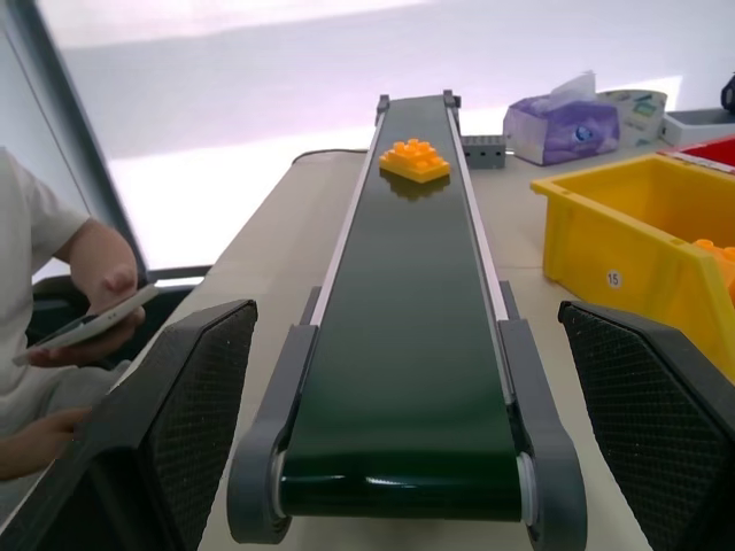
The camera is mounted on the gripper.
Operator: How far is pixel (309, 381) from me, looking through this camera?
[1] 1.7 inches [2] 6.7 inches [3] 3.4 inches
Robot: 2
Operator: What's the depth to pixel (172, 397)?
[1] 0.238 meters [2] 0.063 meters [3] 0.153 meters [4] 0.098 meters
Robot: 2
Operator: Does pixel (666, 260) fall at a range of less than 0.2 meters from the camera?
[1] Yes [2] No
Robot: 2
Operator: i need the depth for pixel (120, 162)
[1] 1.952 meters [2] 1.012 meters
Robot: 2
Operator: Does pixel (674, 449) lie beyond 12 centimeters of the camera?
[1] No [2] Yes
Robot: 1
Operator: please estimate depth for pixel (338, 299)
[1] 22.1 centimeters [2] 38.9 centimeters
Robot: 1
